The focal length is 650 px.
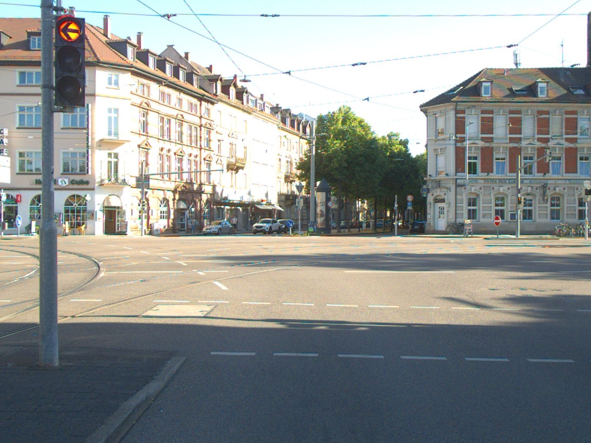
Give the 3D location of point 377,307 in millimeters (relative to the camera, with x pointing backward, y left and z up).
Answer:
(-10549, -1323, -1326)

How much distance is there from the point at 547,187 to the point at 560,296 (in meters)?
48.4

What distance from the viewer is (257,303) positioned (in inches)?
419

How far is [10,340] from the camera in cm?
744

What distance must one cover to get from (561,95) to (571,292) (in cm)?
5014

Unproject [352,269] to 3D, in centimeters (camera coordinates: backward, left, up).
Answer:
(-1724, -151, -121)

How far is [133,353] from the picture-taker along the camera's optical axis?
6929 millimetres

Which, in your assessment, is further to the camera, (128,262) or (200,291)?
(128,262)

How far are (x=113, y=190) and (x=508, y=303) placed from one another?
51.3m

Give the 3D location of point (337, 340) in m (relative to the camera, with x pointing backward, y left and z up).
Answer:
(-7.71, -0.49, -1.34)

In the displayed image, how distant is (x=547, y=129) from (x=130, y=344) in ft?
185

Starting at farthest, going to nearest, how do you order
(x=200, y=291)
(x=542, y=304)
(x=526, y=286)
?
1. (x=526, y=286)
2. (x=200, y=291)
3. (x=542, y=304)

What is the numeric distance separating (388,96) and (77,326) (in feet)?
55.8

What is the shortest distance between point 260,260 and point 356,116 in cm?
5137

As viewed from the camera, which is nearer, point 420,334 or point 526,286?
point 420,334

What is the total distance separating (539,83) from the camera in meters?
57.4

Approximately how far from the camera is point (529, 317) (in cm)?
976

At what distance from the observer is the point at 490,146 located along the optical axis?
5728 cm

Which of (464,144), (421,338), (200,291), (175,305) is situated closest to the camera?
(421,338)

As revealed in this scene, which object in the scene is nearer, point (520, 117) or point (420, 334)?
point (420, 334)

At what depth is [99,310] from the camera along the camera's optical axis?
9770 millimetres

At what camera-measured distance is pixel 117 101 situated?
5852cm

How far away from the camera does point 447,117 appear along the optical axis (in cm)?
5772
